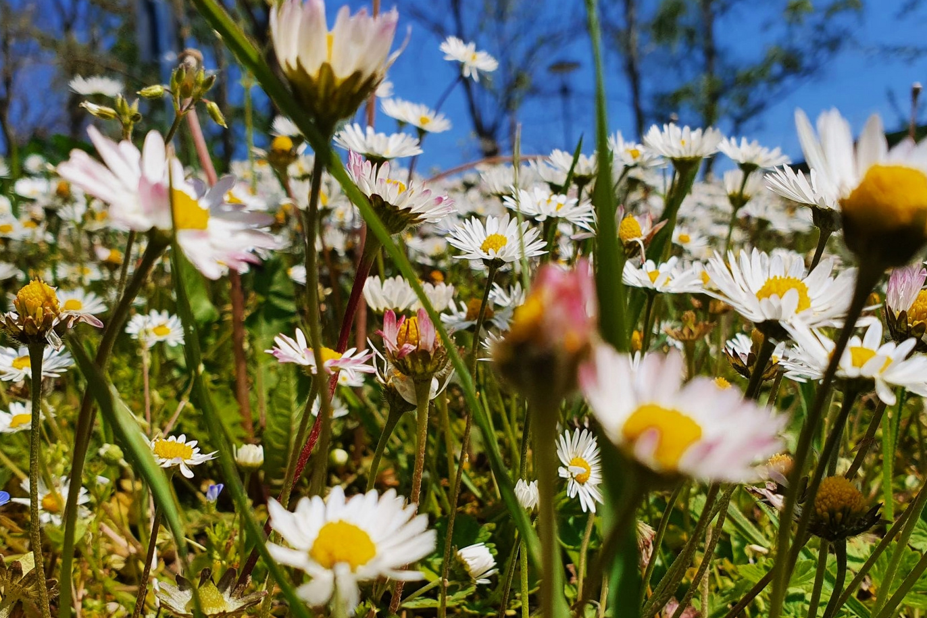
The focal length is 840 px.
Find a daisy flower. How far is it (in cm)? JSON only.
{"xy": [905, 182], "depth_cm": 9.2}
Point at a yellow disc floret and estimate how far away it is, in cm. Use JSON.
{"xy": [665, 431], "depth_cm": 8.3}
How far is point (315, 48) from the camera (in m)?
0.098
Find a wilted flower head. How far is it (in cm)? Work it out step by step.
Pixel: (549, 332)
Opposite edges: (524, 393), (580, 261)
Apparent size = sqrt((580 - 524)^2 + (393 - 261)^2) = 143 px
True size ≈ 1.4 cm
Depth = focal length * true size / apparent size = 840 * 1.4 / 143 = 8.2 cm
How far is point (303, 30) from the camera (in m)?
0.098
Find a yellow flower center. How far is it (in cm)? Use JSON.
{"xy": [892, 200], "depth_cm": 9.1}
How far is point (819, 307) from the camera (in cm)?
13.1
